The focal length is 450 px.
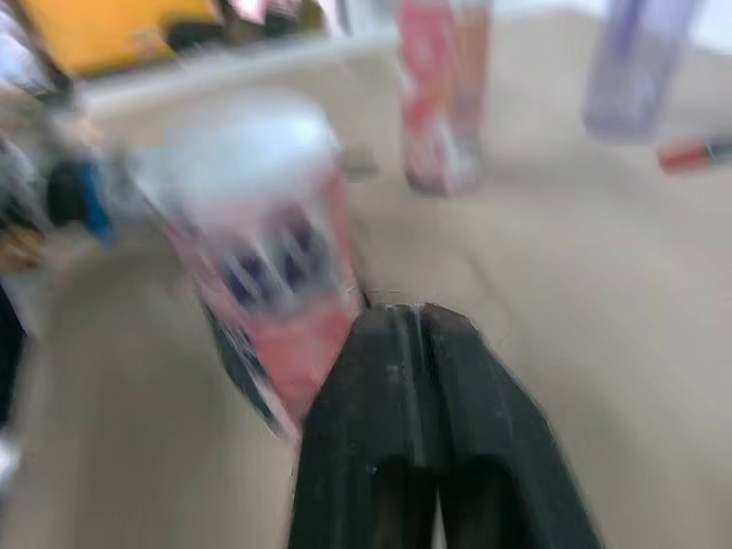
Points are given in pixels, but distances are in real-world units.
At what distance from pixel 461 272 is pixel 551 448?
18.9 centimetres

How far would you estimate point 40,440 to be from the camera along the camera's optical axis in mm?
199

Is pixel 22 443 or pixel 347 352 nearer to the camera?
pixel 347 352

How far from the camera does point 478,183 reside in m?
0.295

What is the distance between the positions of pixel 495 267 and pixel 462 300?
0.031 m

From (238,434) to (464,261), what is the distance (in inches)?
5.71

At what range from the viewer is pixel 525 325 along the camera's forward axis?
0.214 m

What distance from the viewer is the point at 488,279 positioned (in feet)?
0.782

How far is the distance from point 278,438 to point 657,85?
0.393m

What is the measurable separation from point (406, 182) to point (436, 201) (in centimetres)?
2.6

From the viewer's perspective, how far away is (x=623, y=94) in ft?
1.171

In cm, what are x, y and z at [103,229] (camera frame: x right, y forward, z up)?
(-17.1, 28.9, 3.0)

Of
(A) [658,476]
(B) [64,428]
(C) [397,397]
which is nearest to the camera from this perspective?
(C) [397,397]

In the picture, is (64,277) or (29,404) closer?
(29,404)

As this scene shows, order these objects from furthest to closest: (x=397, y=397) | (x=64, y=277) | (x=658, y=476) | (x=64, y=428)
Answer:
(x=64, y=277) → (x=64, y=428) → (x=658, y=476) → (x=397, y=397)

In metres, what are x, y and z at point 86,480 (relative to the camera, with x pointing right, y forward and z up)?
(-0.116, 0.184, -0.085)

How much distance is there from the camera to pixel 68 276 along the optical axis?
0.269 metres

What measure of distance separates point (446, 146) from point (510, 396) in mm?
275

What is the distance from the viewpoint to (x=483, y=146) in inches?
12.33

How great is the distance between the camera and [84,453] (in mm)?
192

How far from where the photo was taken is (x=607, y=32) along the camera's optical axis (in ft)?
1.246

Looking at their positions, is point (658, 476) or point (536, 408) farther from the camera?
point (658, 476)

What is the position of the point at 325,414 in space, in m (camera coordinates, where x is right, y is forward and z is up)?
(-0.006, 0.062, -0.019)
